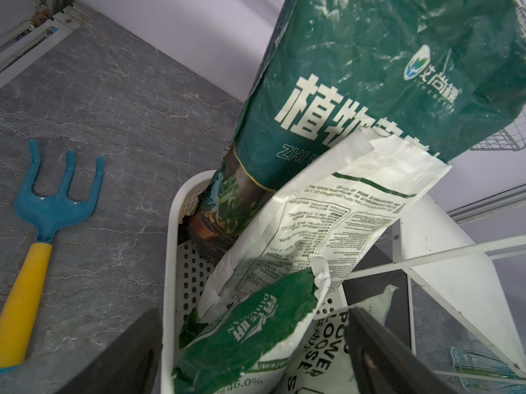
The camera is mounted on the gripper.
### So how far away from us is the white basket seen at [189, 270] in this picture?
305 millimetres

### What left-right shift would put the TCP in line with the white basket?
Left by 86 millimetres

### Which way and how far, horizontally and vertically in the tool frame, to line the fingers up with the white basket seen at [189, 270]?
Left by 86 millimetres / down by 137 millimetres

